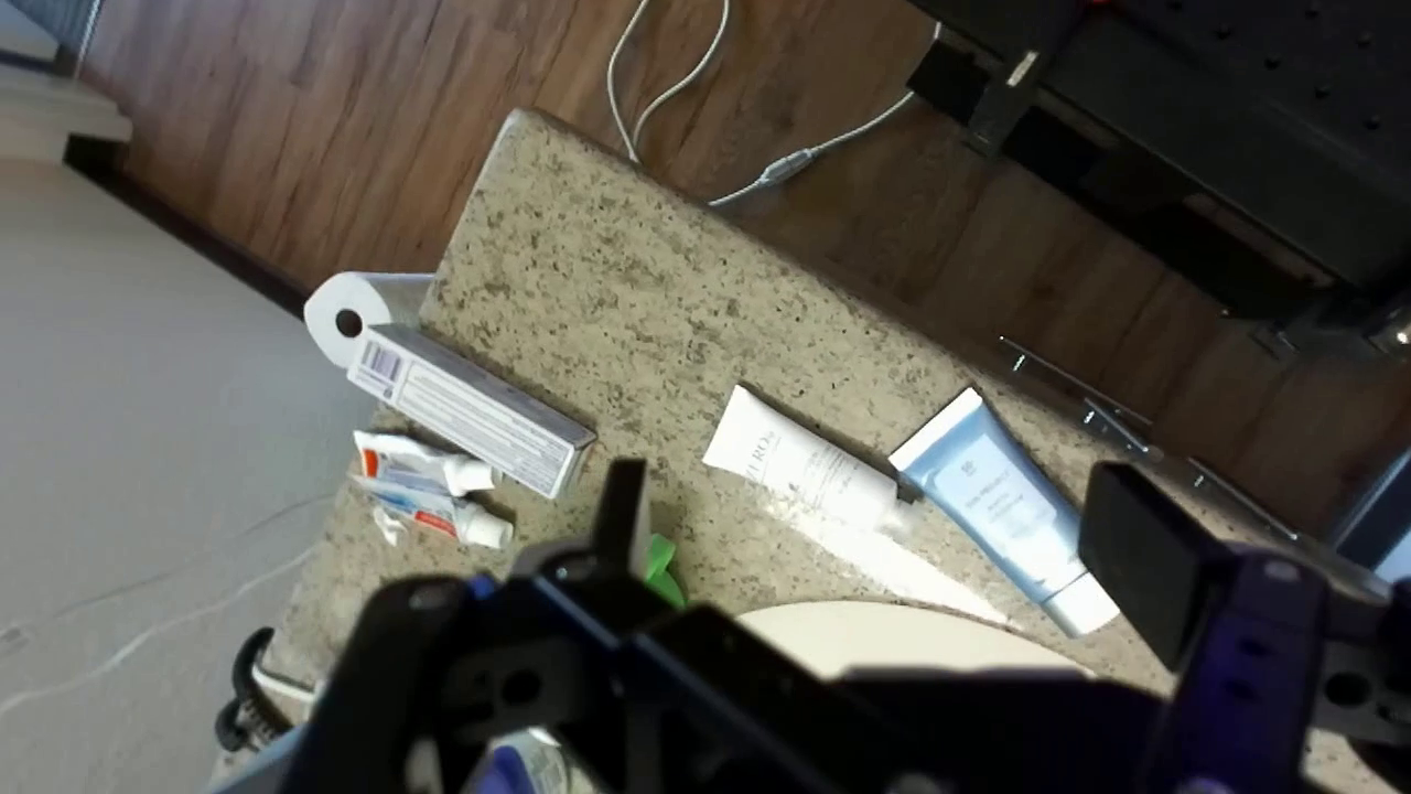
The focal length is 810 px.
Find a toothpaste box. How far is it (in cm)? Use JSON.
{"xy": [474, 409], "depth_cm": 43.9}
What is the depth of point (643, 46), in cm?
119.3
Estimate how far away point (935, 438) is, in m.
0.393
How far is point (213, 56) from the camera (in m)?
1.437
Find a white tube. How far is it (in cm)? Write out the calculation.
Pixel: (805, 463)
Opposite edges: (719, 423), (907, 508)
Apparent span = √((907 - 719)² + (508 - 423)²) = 206 px
True span ≈ 10.4 cm
Depth = focal length · true span / apparent span = 810 · 10.4 / 206 = 40.9 cm
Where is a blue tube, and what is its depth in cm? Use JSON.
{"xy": [998, 501], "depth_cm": 38.2}
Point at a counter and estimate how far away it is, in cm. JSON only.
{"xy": [584, 254], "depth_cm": 44.0}
